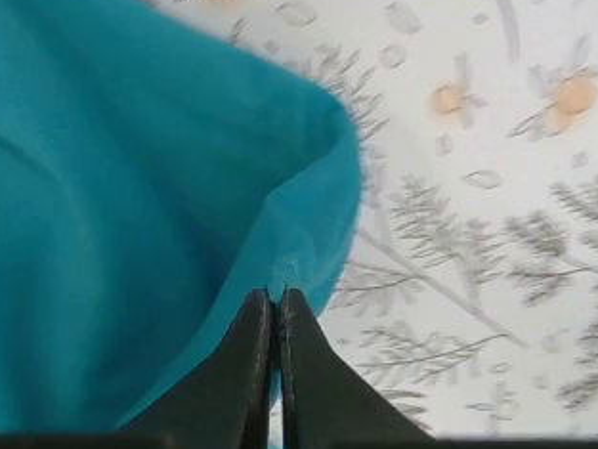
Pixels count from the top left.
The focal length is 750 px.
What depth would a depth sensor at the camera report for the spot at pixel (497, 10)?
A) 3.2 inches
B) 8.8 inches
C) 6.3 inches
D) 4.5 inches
B)
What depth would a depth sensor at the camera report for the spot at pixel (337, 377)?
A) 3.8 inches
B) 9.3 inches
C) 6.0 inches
A)
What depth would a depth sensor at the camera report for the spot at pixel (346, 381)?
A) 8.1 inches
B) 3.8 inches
B)
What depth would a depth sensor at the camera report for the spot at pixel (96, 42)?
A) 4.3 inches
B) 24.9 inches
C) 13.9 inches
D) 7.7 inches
D)
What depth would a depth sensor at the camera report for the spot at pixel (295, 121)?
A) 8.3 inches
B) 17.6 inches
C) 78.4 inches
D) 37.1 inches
A)
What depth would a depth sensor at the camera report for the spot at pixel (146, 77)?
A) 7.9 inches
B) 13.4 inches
A)
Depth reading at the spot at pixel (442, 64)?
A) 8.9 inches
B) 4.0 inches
A)
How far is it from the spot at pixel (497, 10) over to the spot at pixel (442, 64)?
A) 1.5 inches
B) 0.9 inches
B)
